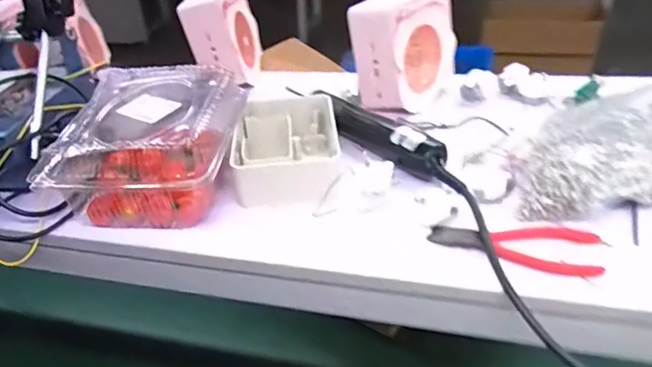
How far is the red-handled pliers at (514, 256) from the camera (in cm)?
43.8
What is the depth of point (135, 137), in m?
0.492
